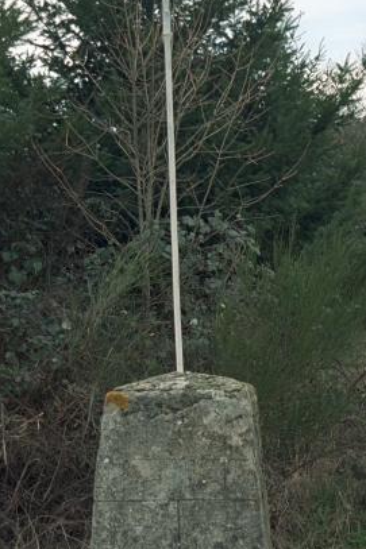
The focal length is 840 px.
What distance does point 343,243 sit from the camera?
6876mm

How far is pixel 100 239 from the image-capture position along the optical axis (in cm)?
758

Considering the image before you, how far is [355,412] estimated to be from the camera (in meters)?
6.54

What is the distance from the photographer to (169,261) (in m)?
6.77

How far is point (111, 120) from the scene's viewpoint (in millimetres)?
7528

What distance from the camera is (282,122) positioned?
811 cm

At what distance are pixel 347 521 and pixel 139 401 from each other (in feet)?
8.40

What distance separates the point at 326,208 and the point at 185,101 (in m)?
2.37

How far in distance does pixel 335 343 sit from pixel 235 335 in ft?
2.69

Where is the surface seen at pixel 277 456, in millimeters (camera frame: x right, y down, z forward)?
(687, 1327, 6106)

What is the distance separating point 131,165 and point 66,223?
2.46ft

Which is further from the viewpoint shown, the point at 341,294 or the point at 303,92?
the point at 303,92

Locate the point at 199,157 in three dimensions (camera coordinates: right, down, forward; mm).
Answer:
(148, -1088, 7910)

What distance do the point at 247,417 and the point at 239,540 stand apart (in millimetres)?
519

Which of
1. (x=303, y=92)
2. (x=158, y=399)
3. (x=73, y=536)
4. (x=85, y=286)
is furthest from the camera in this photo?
(x=303, y=92)

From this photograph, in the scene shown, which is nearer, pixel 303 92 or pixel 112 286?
pixel 112 286

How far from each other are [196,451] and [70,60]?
5.55m

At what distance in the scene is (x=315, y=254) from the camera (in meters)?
6.82

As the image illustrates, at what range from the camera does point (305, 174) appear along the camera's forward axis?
28.7 ft

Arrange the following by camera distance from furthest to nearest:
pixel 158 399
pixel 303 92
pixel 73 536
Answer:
1. pixel 303 92
2. pixel 73 536
3. pixel 158 399

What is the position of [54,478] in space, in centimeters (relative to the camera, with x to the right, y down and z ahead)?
(-84, 134, 545)

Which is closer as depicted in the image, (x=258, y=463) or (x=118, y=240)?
(x=258, y=463)

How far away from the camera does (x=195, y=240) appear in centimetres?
700
